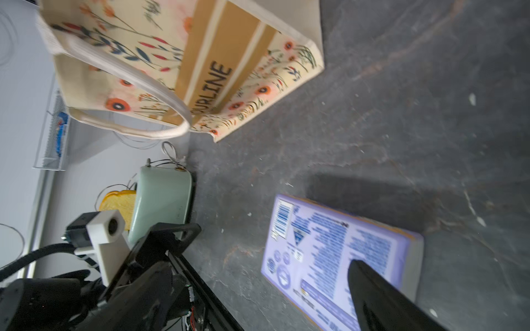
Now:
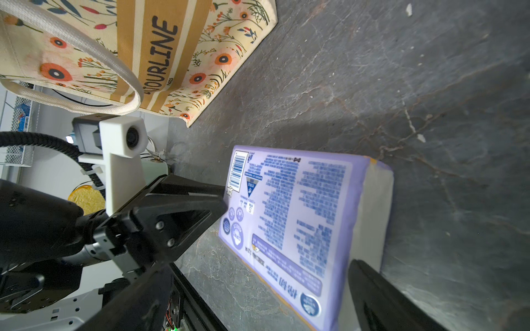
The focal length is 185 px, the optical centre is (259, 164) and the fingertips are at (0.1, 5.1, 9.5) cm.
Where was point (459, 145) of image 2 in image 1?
[520, 238]
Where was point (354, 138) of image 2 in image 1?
[409, 203]
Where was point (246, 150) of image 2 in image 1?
[291, 202]
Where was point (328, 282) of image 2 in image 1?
out of view
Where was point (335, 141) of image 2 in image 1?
[387, 200]
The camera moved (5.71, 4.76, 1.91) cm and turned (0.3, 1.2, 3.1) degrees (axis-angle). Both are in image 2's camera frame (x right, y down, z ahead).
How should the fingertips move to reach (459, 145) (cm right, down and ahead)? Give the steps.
Match in image 1: (520, 238)
Lens distortion: small, but non-square pixels can throw off triangulation
Depth by eye: about 10.8 cm
Right of the camera = (x - centre x) * depth / focal length = (459 - 259) * 10.8 / 185 = 11.7 cm
Down from the camera = (y - centre y) * depth / focal length = (145 - 164) * 10.8 / 185 = -1.1 cm
Offset = (right, down, depth) - fingertips = (11.7, -1.1, 10.8) - (0.1, 5.1, 9.5) = (11.6, -6.2, 1.3) cm
If I closed now, would that point be between the fingertips? no
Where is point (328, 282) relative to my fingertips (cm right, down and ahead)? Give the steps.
Match in image 1: out of view, so can't triangulate
Depth by eye: about 10.0 cm
Right of the camera: about 3.7 cm
Down from the camera: about 5.9 cm
Offset = (right, down, depth) - fingertips = (3.7, 5.9, 10.0) - (0.1, 5.1, 9.5) = (3.6, 0.8, 0.5) cm
If I closed now, would that point be between the fingertips? maybe
